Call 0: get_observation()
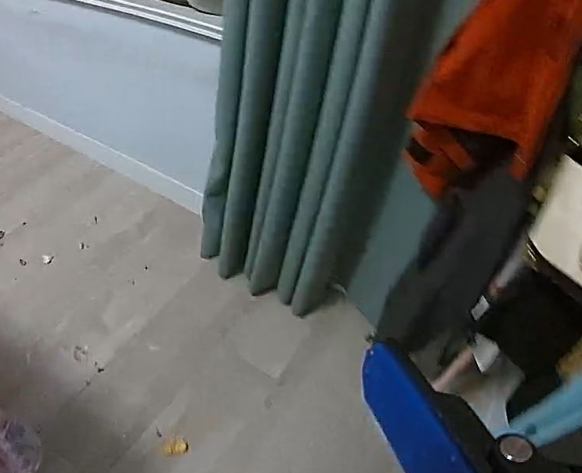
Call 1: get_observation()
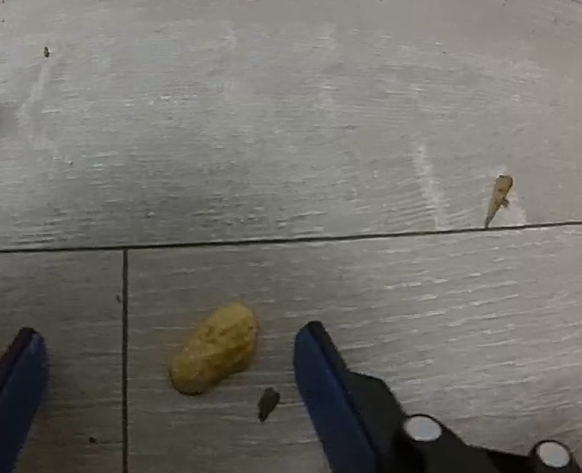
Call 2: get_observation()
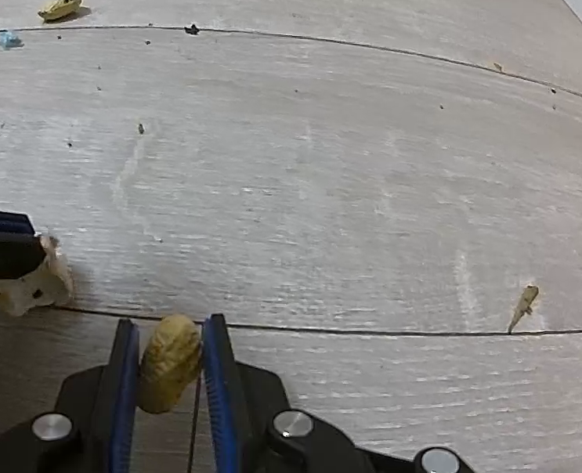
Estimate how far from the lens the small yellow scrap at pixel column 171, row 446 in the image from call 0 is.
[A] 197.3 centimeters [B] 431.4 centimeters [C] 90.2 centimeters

[C]

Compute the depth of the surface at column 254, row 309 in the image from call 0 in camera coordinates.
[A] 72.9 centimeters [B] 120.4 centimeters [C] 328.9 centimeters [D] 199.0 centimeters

[B]

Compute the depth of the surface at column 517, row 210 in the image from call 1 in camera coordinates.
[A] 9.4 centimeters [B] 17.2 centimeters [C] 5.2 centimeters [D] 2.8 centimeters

[B]

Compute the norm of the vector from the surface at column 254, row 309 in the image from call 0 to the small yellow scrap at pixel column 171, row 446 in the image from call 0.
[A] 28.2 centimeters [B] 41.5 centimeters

[B]

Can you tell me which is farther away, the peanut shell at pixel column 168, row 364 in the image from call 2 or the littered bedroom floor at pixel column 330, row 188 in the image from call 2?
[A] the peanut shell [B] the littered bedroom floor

[B]

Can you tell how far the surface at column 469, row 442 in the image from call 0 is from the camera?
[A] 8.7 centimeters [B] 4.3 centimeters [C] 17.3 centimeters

[A]

